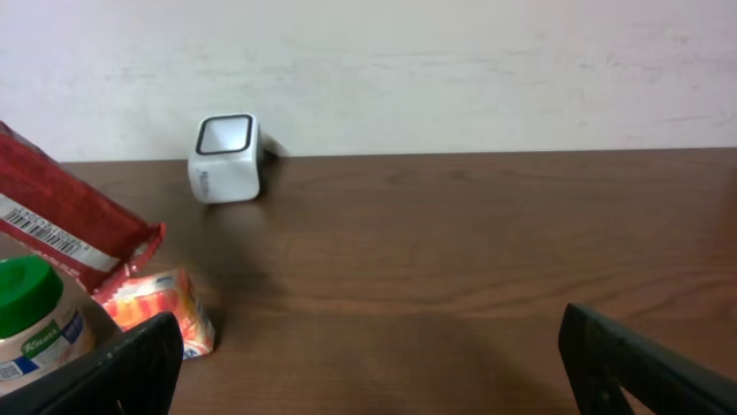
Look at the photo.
| the jar depth along approach from fingertips | 0.125 m |
| the jar lateral side vs the fingertips | left |
